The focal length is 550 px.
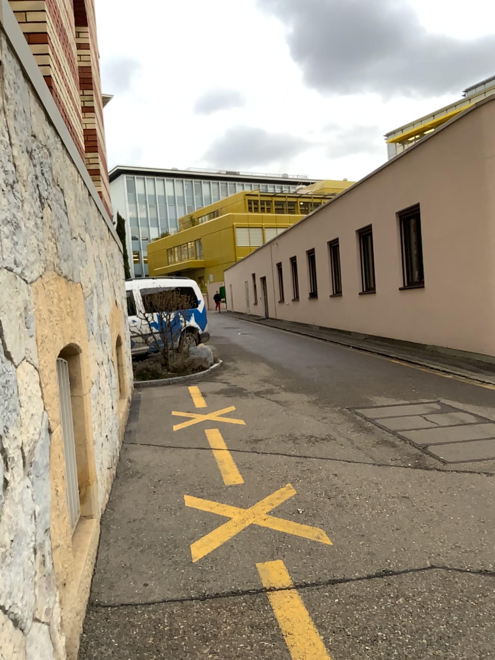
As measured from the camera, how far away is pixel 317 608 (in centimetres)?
249

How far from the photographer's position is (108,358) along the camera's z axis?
4.97 m

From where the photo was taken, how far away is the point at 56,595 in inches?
78.2

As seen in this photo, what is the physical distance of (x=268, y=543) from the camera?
3133 mm

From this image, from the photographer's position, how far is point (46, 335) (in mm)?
2264

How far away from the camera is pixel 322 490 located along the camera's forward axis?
12.9 feet

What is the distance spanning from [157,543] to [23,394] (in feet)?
5.94

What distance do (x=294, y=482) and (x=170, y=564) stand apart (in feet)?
4.67

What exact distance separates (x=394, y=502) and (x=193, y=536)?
4.44 feet

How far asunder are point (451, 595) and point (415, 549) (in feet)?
1.46

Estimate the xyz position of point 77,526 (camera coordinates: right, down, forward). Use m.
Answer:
(-0.92, 1.10, 2.98)

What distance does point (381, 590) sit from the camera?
261cm

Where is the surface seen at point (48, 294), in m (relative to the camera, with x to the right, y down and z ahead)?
(-0.86, -0.13, 2.41)

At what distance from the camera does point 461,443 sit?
4.86 m

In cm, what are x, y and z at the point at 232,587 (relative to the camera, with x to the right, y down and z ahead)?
(-7, 129, 268)

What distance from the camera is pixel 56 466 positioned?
2.15m
